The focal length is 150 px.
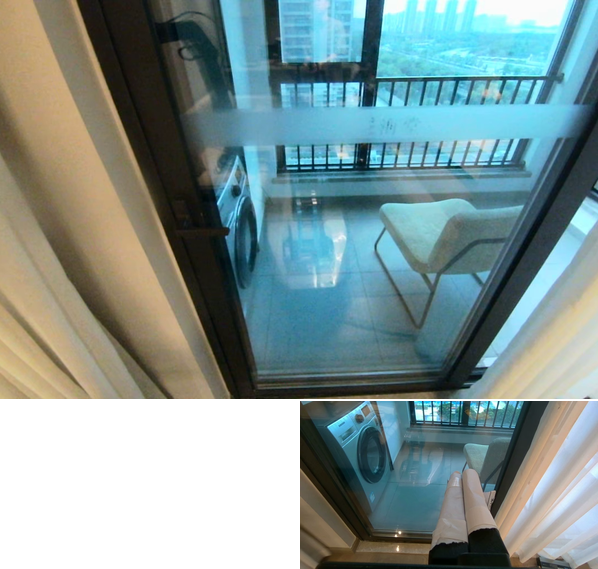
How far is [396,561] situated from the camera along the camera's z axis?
1.067 m

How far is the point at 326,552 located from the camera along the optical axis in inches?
41.52

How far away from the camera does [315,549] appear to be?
0.989 metres
